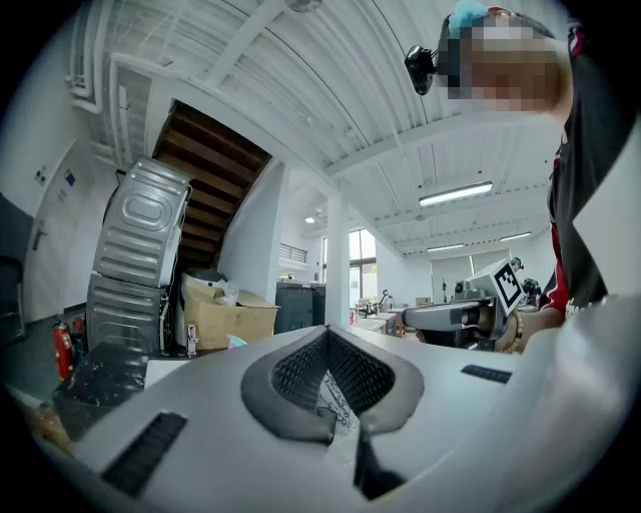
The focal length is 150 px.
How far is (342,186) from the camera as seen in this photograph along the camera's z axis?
2.20 meters

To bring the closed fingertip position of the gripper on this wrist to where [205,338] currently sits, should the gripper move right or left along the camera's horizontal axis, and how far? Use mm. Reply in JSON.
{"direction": "left", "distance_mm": 668}

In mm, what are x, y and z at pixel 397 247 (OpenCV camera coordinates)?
(2599, -224, 4920)

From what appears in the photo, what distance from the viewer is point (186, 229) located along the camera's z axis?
174.7cm

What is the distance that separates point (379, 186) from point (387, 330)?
8.191ft

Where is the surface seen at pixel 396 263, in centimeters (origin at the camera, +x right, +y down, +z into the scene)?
(308.8, 35.9, 593.3)

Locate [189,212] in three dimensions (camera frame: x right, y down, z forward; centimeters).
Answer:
(-179.1, -56.4, 162.7)

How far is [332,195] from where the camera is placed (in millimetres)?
2220

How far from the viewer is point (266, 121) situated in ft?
3.73

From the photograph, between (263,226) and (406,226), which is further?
(406,226)

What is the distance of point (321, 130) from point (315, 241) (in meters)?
4.15

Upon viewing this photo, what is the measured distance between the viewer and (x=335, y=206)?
2.18 m

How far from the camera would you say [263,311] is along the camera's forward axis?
95.4 centimetres

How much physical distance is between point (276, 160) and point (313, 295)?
1908 millimetres

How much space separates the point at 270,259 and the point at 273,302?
0.39 metres

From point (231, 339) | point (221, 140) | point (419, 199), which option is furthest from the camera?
point (419, 199)

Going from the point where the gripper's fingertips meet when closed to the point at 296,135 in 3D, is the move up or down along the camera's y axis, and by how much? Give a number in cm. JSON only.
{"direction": "up", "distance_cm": 141.1}

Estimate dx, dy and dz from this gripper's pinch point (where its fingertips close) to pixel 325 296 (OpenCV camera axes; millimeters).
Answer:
(34, 539, 1987)

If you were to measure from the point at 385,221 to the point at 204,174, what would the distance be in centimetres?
346.5

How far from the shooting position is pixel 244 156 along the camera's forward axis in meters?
1.49

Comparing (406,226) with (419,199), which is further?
(406,226)

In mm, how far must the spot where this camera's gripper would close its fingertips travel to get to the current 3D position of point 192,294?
1132

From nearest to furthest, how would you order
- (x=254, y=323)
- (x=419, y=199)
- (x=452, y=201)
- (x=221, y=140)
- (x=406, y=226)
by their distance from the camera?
1. (x=254, y=323)
2. (x=221, y=140)
3. (x=419, y=199)
4. (x=452, y=201)
5. (x=406, y=226)

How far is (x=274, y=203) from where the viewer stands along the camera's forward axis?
1.52 metres

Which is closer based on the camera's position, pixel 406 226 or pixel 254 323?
pixel 254 323

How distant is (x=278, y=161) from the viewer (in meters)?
1.77

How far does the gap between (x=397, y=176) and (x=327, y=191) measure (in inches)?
44.72
